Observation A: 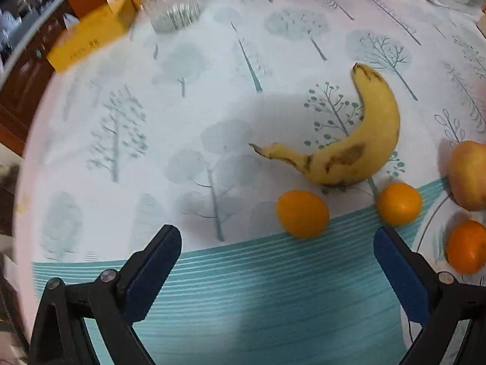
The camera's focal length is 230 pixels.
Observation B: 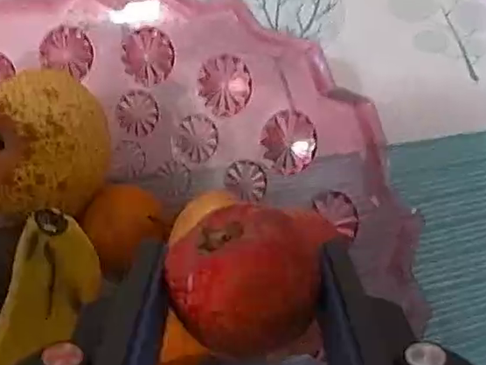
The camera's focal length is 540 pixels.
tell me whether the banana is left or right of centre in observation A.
right
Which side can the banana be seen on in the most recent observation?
left
